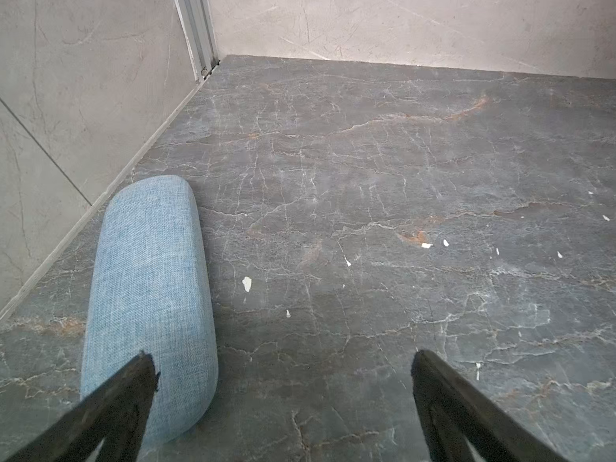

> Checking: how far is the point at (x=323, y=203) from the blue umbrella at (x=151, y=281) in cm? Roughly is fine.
14
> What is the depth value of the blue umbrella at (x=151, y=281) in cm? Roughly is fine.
14
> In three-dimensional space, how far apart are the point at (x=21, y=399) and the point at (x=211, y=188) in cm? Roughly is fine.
17
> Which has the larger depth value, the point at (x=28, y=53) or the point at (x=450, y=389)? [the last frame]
point at (x=28, y=53)
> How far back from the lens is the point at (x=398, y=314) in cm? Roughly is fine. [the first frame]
17
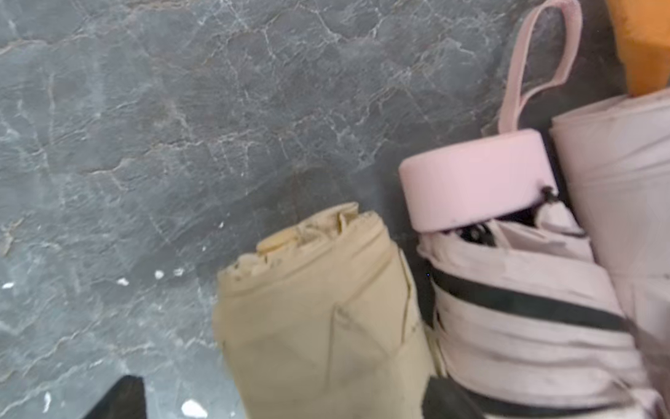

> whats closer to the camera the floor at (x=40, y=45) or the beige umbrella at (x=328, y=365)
beige umbrella
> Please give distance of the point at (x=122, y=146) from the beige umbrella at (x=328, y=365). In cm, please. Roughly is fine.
11
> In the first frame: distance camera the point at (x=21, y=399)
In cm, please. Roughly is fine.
14
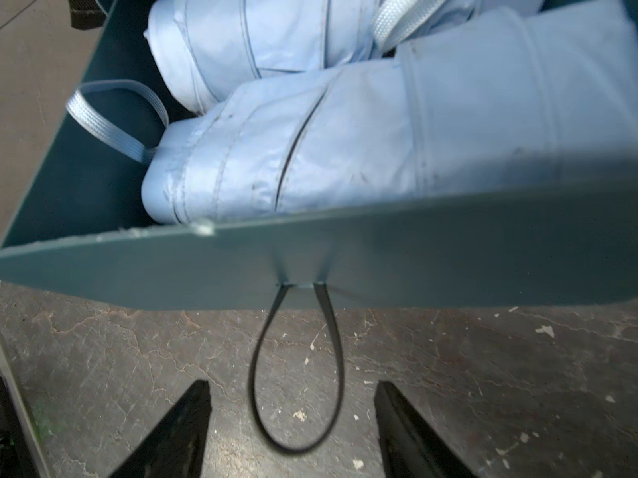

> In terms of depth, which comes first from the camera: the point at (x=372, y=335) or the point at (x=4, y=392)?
point at (x=372, y=335)
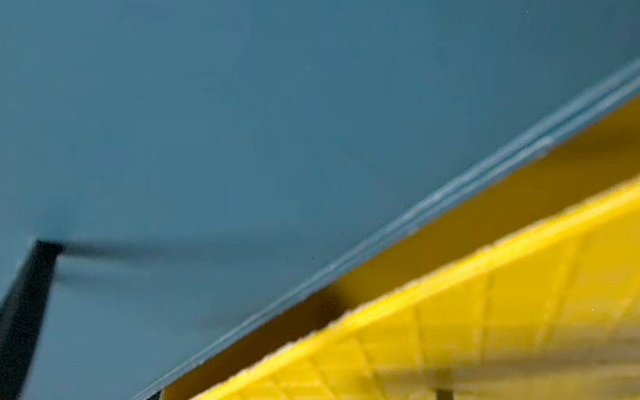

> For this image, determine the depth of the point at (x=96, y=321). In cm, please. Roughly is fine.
11
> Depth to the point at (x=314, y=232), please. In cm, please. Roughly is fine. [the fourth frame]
8
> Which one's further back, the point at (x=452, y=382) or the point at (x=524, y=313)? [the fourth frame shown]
point at (x=452, y=382)
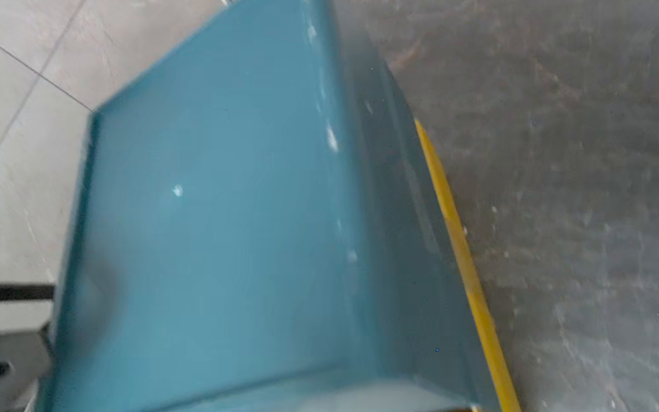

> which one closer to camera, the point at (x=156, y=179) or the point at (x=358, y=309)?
point at (x=358, y=309)
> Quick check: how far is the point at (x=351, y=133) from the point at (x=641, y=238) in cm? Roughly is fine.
24
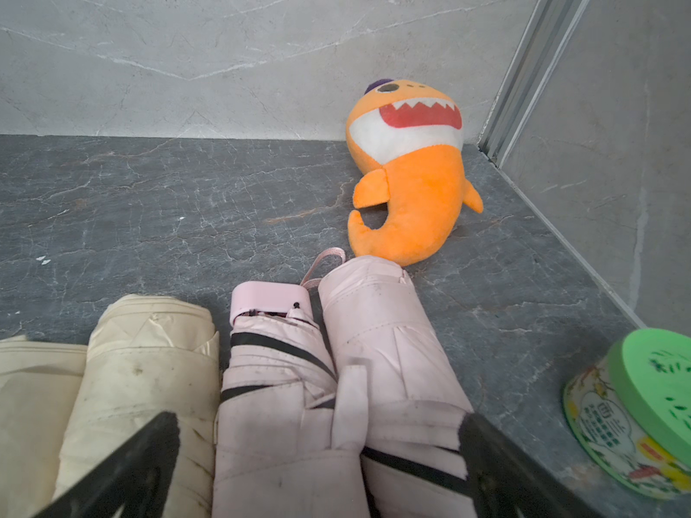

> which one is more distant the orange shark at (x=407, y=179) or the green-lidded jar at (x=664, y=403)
orange shark
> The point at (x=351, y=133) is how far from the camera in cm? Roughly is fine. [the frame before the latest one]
17
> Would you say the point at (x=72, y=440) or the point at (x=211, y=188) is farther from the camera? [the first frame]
point at (x=211, y=188)
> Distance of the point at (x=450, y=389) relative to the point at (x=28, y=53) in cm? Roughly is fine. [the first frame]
35
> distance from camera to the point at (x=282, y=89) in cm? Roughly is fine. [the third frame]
9
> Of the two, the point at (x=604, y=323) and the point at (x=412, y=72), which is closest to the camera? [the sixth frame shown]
point at (x=604, y=323)
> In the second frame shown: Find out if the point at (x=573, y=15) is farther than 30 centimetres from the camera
No
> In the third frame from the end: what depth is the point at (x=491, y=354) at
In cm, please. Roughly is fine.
10
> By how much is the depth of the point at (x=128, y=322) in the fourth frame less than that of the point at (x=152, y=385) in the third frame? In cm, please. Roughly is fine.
14
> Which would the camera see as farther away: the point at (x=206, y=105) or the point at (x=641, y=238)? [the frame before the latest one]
point at (x=641, y=238)
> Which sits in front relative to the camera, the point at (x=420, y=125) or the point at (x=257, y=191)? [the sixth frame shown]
point at (x=420, y=125)
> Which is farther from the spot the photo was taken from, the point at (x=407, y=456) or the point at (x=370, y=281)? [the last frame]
point at (x=370, y=281)
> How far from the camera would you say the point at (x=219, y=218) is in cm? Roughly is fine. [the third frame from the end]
8
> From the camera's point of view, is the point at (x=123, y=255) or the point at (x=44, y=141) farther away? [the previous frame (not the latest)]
point at (x=44, y=141)
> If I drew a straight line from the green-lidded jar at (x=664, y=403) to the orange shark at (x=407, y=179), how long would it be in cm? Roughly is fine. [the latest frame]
19
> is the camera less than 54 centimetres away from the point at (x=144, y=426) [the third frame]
Yes
